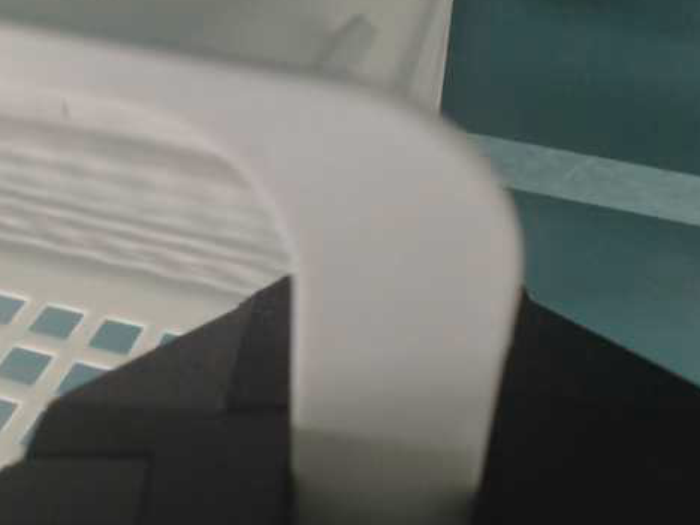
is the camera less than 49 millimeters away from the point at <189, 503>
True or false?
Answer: False.
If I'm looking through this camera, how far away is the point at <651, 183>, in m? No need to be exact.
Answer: ~0.20 meters.
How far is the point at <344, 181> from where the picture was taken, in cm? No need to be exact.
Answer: ~8 centimeters.
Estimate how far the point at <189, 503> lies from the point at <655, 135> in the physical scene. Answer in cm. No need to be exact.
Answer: ~14 centimeters.
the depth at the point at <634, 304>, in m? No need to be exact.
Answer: ~0.22 meters.
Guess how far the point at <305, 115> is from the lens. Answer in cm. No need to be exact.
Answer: ~8 centimeters.
